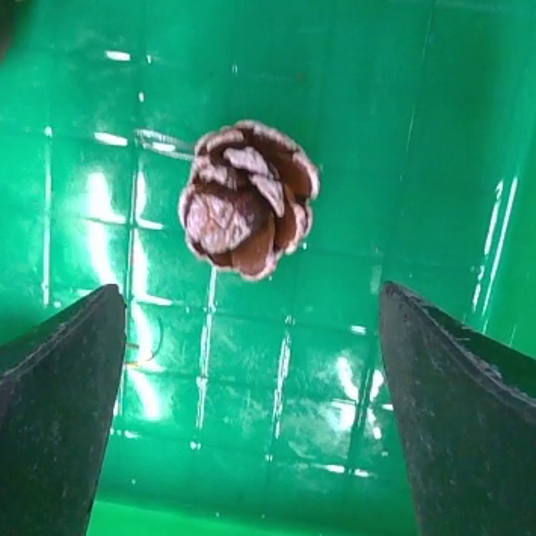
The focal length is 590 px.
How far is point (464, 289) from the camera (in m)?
0.182
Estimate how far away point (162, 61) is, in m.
0.175
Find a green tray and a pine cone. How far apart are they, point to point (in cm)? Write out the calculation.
Green tray: pixel (485, 36), depth ≈ 16.3 cm
Pine cone: pixel (254, 180), depth ≈ 15.4 cm
Offset across the image ≈ 7.6 cm
Depth offset = 16.3 − 15.4 = 0.9 cm
Distance = √(offset across the image² + depth offset²) = √(7.6² + 0.9²) = 7.7 cm
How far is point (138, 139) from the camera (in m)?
0.182
